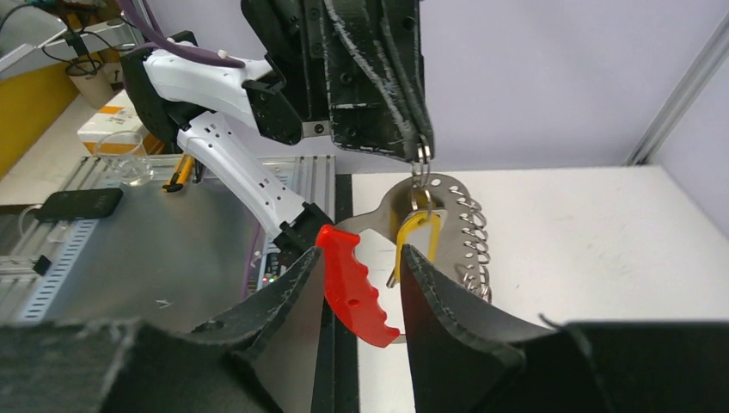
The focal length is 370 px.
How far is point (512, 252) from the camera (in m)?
0.67
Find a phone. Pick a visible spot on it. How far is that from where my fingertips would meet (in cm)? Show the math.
Where the fingertips would meet: pixel (361, 254), depth ≈ 14.9 cm
Phone: pixel (87, 204), depth ≈ 72.9 cm
Forward = object depth - fingertip depth = 72.9 - 14.9 = 58.0 cm
Right of the fingertips ≈ -55.0 cm
Down from the fingertips ≈ -2.8 cm
Straight-line distance = sqrt(forward^2 + right^2 + down^2) = sqrt(58.0^2 + (-55.0)^2 + (-2.8)^2) = 80.0 cm
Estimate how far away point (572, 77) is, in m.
0.72
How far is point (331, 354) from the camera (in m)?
0.54
